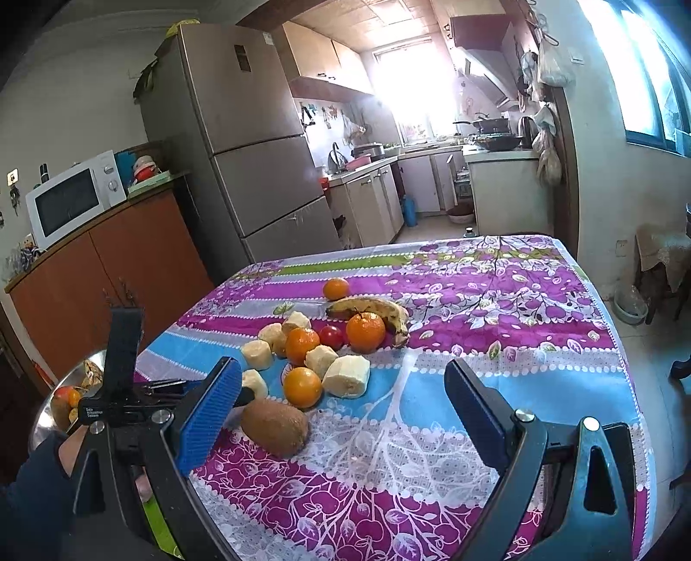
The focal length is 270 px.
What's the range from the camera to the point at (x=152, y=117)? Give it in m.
Around 0.851 m
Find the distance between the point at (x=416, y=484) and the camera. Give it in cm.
Around 13.8 cm
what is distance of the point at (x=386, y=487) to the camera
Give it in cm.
Around 14.2 cm
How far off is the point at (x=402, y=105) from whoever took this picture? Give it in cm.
Around 269.4 cm
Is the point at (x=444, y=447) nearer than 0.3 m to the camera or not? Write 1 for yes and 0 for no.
1
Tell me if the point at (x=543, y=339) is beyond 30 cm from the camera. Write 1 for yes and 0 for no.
0
